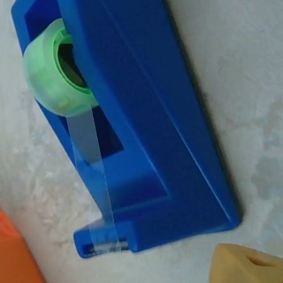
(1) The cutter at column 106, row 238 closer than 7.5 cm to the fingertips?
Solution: Yes.
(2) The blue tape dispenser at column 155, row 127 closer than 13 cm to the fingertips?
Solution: Yes.
